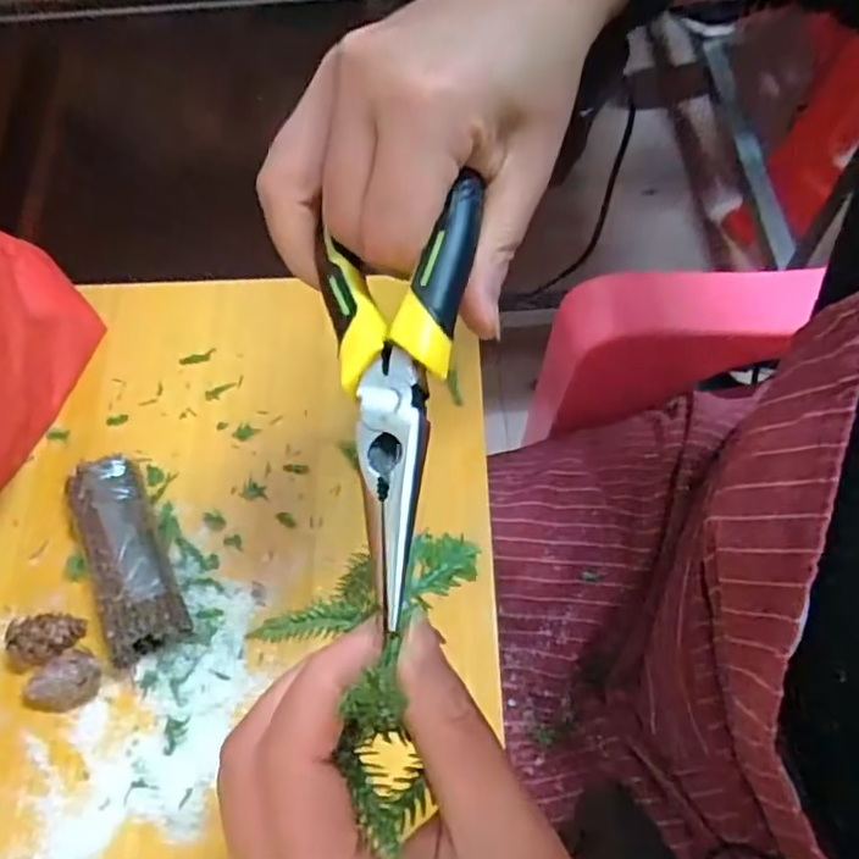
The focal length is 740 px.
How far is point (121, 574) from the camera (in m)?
0.37
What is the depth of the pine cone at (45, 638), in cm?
36.3
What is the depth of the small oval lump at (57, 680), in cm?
35.2
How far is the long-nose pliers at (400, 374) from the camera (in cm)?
19.9
